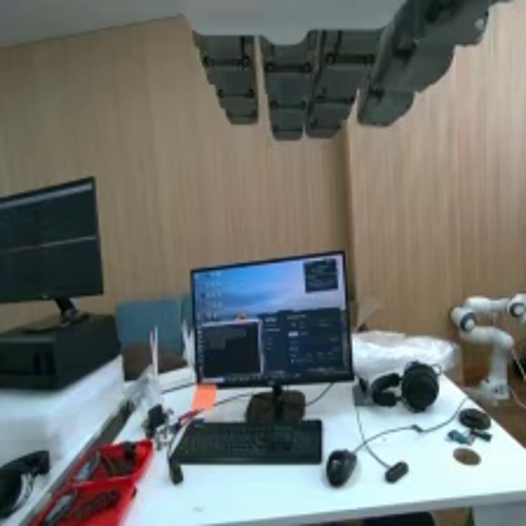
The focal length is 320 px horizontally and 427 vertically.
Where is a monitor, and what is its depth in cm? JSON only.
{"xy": [273, 322], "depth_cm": 109.3}
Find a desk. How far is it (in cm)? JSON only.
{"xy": [386, 482], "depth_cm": 76.9}
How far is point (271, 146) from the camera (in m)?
2.791
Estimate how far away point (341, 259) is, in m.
1.058
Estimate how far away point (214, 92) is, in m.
2.788
